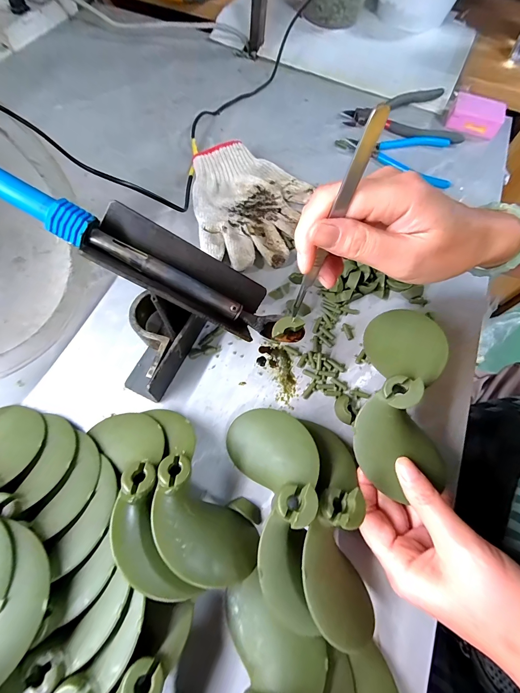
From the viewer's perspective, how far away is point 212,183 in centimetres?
38.1

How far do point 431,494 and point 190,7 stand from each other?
2.914 ft

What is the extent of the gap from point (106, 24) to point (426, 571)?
90.9 cm

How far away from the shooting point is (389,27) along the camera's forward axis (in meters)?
0.571

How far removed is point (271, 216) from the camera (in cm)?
37.3

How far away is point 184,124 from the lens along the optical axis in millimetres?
453

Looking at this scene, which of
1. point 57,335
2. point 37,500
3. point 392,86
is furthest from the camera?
point 392,86

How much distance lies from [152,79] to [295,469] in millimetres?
642

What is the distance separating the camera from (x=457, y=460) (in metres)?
0.273

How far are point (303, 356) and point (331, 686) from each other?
23.7cm

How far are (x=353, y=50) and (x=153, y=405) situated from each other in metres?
0.687

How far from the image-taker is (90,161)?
42.0 centimetres

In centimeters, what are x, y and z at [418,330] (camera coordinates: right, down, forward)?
(12.9, -1.3, 24.9)

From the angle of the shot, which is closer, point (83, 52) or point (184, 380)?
point (184, 380)

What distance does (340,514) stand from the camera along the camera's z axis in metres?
0.209

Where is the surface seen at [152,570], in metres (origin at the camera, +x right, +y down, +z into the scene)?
(-0.069, 0.143, 0.195)

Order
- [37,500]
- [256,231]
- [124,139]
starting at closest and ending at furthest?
[37,500] < [256,231] < [124,139]

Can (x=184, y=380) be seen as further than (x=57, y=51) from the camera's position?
No

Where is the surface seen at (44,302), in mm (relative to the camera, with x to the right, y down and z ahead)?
(-203, -42, 287)

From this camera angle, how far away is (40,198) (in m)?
0.204

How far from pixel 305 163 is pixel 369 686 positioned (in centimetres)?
53.7

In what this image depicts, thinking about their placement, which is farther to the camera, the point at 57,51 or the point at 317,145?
the point at 57,51

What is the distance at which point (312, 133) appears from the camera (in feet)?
1.518
